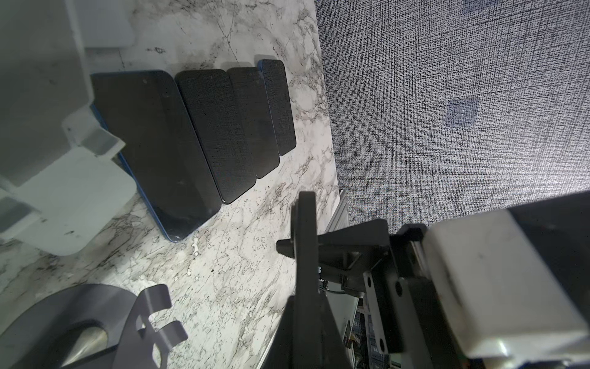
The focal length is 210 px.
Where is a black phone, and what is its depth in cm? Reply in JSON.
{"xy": [140, 109], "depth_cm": 17.7}
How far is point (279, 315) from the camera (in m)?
0.394
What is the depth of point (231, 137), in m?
0.270
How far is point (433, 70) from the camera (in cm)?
52.2
